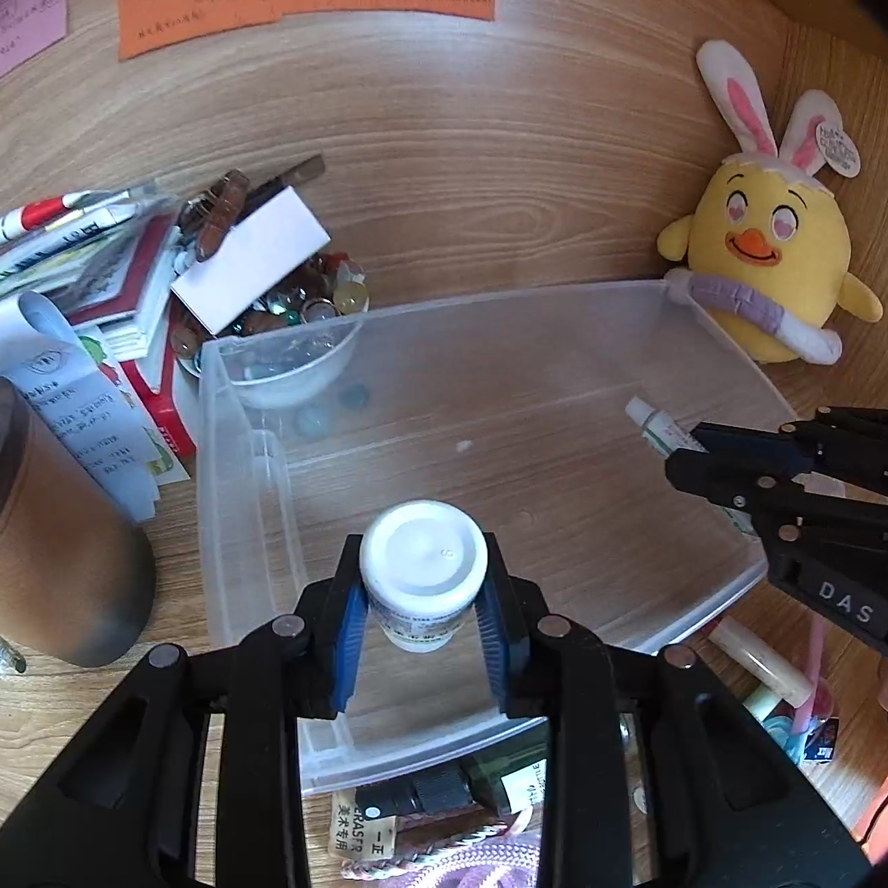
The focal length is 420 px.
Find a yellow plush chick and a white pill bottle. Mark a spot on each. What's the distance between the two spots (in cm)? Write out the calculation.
Yellow plush chick: pixel (765, 274), depth: about 21.2 cm
White pill bottle: pixel (423, 567), depth: about 9.2 cm
Offset across the image: about 29.2 cm
Depth offset = 21.2 - 9.2 = 12.0 cm
Straight-line distance = sqrt(offset across the image^2 + depth offset^2) = sqrt(29.2^2 + 12.0^2) = 31.6 cm
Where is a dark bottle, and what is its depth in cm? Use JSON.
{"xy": [464, 786], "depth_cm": 10.1}
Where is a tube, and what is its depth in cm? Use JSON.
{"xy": [659, 427], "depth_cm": 15.9}
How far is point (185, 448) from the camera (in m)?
0.190
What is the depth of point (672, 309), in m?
0.212
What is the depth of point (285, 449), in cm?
21.0
